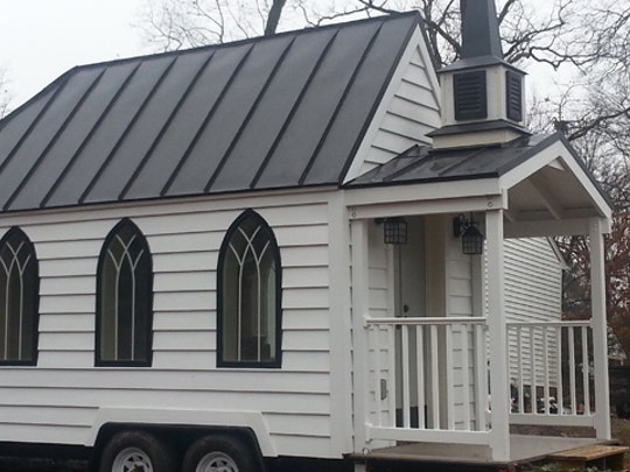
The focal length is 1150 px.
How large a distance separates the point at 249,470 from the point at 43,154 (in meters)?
5.03

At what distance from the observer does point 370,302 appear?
37.5ft

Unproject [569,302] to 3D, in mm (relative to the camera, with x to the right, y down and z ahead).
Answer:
(8092, 2112, 36795)

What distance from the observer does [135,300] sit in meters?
12.1

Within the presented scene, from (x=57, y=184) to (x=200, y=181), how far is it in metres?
2.07

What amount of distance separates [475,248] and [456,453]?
2.75 meters

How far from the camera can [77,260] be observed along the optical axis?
41.1 feet

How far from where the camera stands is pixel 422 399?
10723 millimetres

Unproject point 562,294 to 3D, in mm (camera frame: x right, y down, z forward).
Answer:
(7338, 1728, 34302)

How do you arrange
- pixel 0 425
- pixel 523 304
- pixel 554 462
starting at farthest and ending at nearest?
pixel 523 304 → pixel 0 425 → pixel 554 462

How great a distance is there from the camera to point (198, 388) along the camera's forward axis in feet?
38.0

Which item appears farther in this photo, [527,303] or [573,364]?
[527,303]

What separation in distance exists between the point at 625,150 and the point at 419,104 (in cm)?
1938

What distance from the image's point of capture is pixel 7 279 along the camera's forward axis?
13086 millimetres

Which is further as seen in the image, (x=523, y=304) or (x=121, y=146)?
(x=523, y=304)

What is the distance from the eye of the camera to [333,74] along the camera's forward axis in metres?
12.6

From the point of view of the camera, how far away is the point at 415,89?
12743 mm

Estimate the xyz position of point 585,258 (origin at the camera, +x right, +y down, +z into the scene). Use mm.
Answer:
(7781, 639, 33409)

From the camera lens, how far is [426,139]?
41.8ft

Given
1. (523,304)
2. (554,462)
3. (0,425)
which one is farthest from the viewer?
(523,304)

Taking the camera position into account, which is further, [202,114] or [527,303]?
[527,303]

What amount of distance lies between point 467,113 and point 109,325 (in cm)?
441

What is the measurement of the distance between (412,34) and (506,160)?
2.65m
